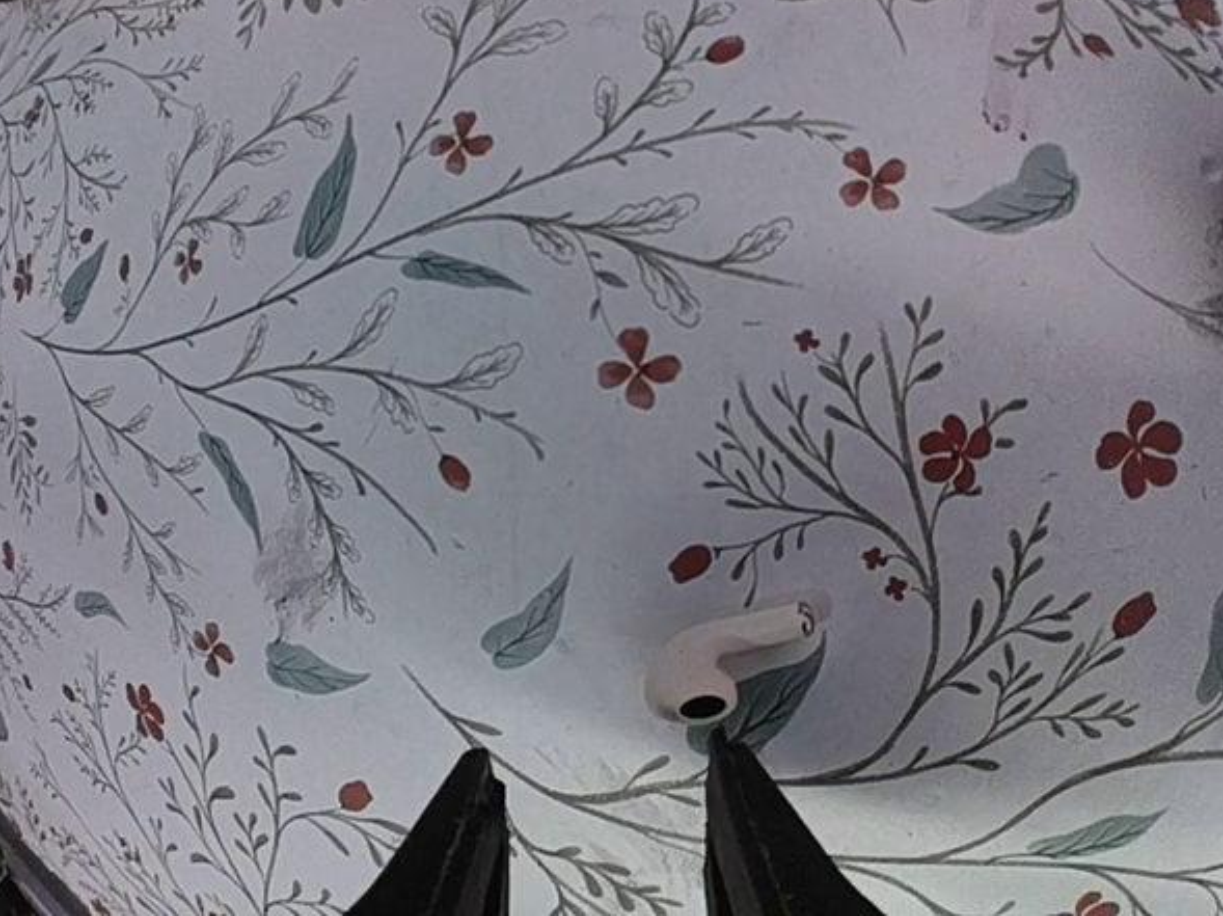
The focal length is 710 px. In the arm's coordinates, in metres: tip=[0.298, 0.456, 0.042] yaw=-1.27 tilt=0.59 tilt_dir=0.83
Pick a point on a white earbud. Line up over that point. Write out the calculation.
White earbud: pixel (690, 692)
Going straight down, the gripper lands at: (653, 712)
Error right in the image ≈ 0.008 m
Error up in the image ≈ 0.007 m
Image right, in the arm's axes = (cos(yaw), sin(yaw)) = (cos(-1.27), sin(-1.27)) = (0.296, -0.955)
Image up, in the arm's axes = (-sin(yaw), cos(yaw)) = (0.955, 0.296)
Move = error right * image right + error up * image up = 0.008 * (0.296, -0.955) + 0.007 * (0.955, 0.296) = (0.009, -0.006) m
Goal = tip + move = (0.298, 0.456) + (0.009, -0.006) = (0.307, 0.450) m
Length of the move = sqrt(0.009^2 + (-0.006)^2) = 0.011 m
Lined up before moving (within 0.02 m)? 0.011 < 0.02, so yes
